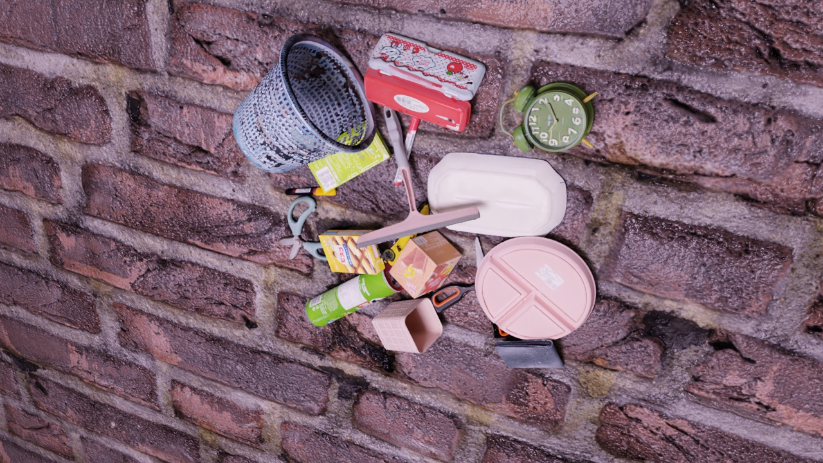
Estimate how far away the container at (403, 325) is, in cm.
124.1
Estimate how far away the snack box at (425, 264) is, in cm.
116.1
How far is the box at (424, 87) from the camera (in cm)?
105.7
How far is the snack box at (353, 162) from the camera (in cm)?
115.6
